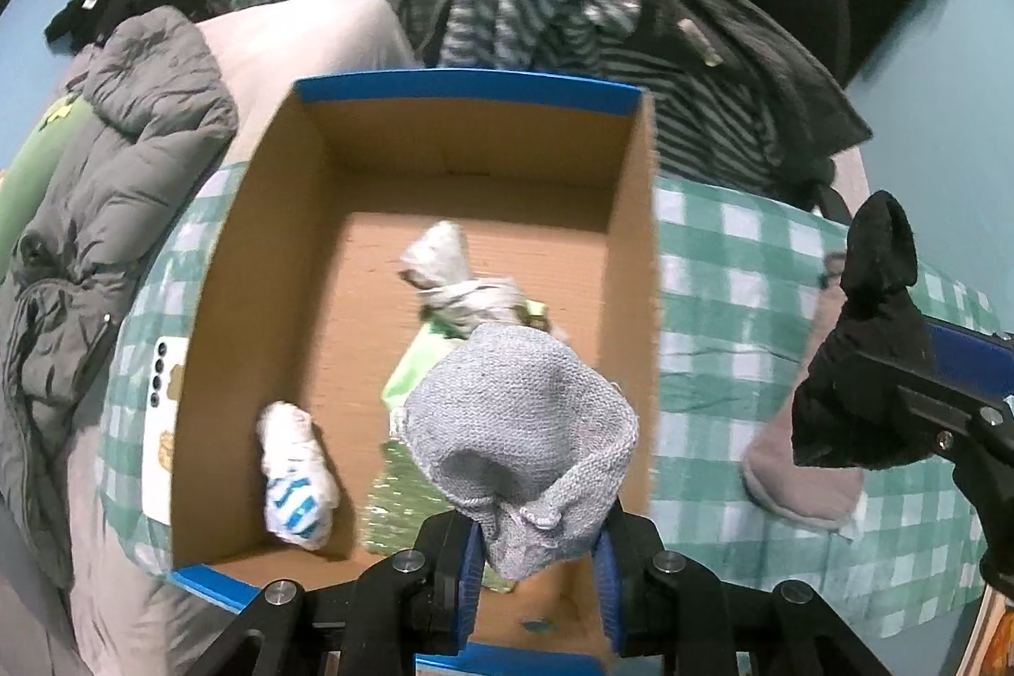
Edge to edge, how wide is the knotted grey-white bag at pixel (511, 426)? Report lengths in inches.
Around 1.9 in across.
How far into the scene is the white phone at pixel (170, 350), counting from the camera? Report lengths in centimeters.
Roughly 26.7 cm from the viewpoint.
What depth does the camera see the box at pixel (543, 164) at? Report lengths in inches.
Somewhere near 11.2 in.
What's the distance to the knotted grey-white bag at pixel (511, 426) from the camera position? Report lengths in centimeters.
About 8.0 cm from the camera.
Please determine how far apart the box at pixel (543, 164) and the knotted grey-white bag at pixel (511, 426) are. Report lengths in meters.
They're about 0.258 m apart.
